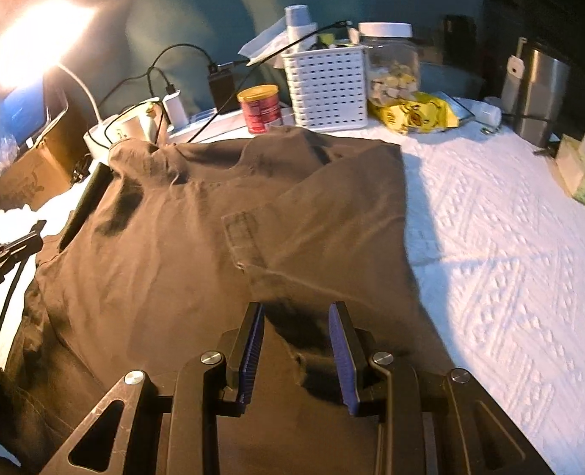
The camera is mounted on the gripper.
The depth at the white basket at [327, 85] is 275 mm.
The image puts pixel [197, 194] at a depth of 271 mm.
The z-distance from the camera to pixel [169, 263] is 215 mm.
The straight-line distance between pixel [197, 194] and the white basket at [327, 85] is 200 mm.
